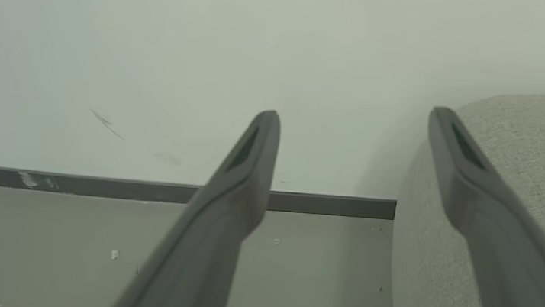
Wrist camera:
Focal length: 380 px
> depth check: the spot at pixel <118, 89> vs the spot at pixel <415, 198>, which is farther
a: the spot at pixel <118, 89> b: the spot at pixel <415, 198>
a
> I want to know how far the spot at pixel <314, 144> is from the camera.
a: 1020 millimetres b: 557 millimetres c: 3416 millimetres d: 1866 millimetres
b
> Is the spot at pixel <366, 75> in front of the spot at pixel <520, 152>, as seen from the camera?
a: Yes b: No
b
> Does the spot at pixel <227, 79> or the spot at pixel <378, 64> sit farther from the camera?
a: the spot at pixel <227, 79> b: the spot at pixel <378, 64>
a
> Distance of the spot at pixel <314, 144> relative to the spot at pixel <118, 89>?
a: 290 millimetres b: 161 millimetres
a
